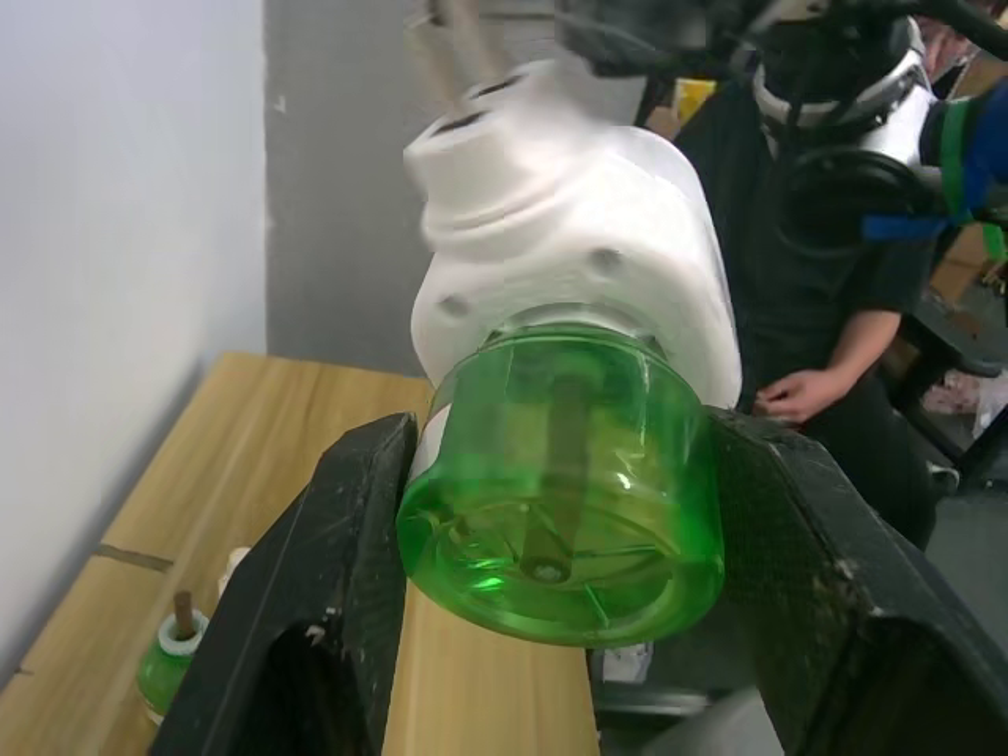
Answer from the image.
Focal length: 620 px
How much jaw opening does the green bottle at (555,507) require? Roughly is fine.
4 cm
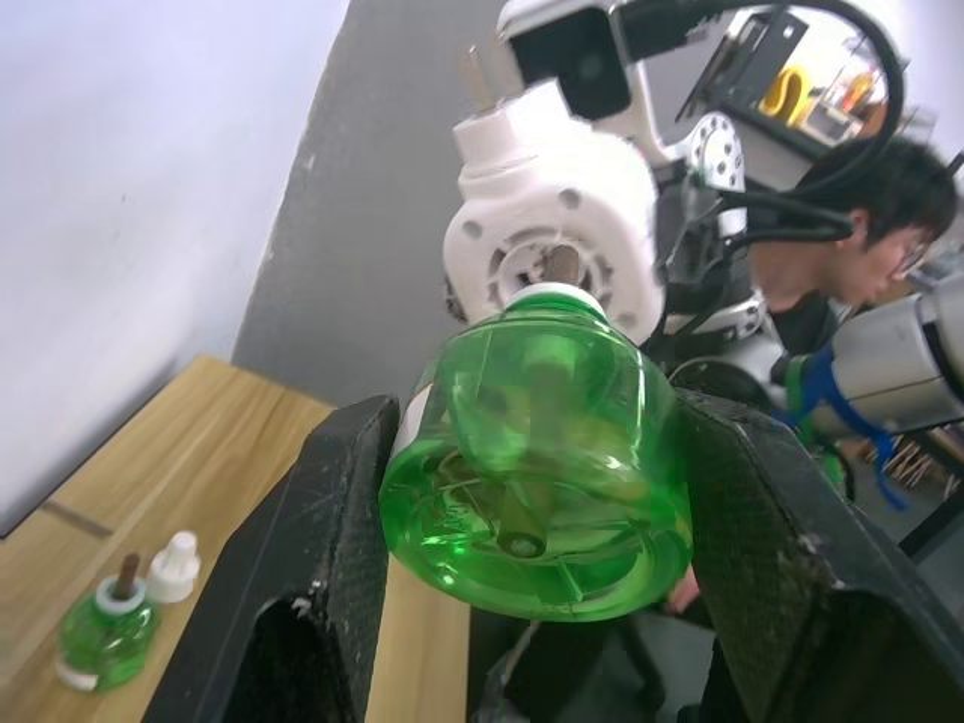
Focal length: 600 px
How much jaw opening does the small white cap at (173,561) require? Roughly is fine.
3 cm
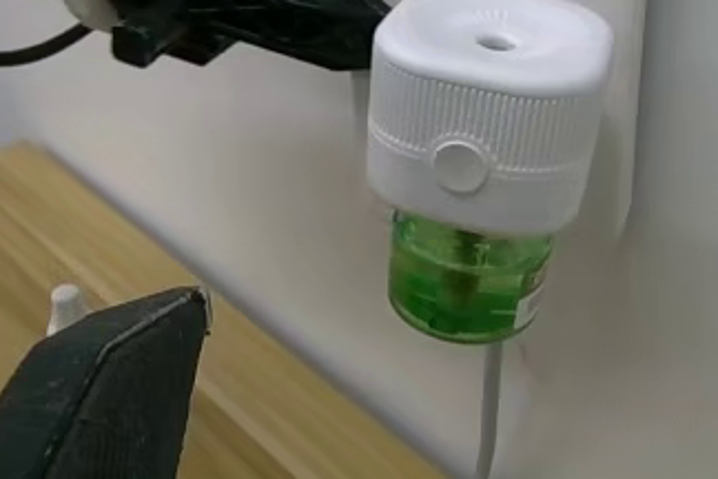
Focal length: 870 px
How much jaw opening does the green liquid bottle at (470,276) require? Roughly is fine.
4 cm
